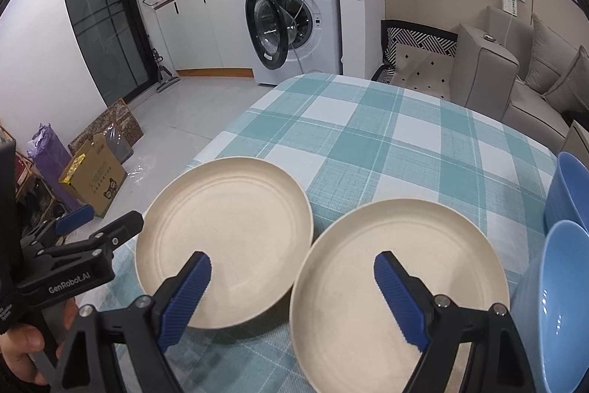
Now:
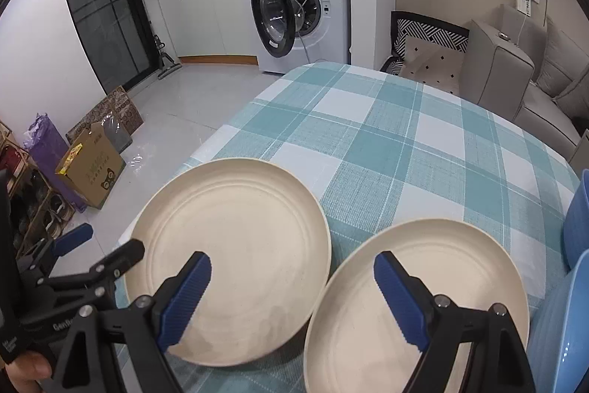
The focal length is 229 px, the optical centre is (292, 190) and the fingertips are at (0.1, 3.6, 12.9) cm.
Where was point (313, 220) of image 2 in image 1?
[299, 206]
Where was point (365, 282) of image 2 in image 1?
[344, 256]
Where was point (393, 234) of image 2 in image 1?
[368, 211]
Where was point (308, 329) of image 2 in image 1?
[292, 297]
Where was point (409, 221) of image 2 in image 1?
[382, 200]
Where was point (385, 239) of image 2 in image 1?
[360, 217]
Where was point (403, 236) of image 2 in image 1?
[377, 214]
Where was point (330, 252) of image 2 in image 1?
[312, 231]
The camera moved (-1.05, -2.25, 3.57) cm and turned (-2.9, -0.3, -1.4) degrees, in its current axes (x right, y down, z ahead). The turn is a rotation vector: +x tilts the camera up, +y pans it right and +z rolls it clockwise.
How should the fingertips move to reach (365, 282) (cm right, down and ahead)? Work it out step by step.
In image 1: (344, 256)
Lens distortion: too large to triangulate
Estimated depth ≈ 15.8 cm
Right of the camera ≈ 5.6 cm
Down from the camera ≈ 7.0 cm
Offset = (right, down, depth) - fingertips = (5.6, 7.0, 15.8) - (0.1, 3.6, 12.9) = (5.5, 3.4, 2.9) cm
Between the fingers? no
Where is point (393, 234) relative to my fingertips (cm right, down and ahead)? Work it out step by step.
In image 1: (368, 211)
Lens distortion: too large to triangulate
Estimated depth ≈ 16.1 cm
Right of the camera ≈ 7.8 cm
Down from the camera ≈ 3.3 cm
Offset = (right, down, depth) - fingertips = (7.8, 3.3, 16.1) - (0.1, 3.6, 12.9) = (7.7, -0.3, 3.2) cm
Between the fingers? no
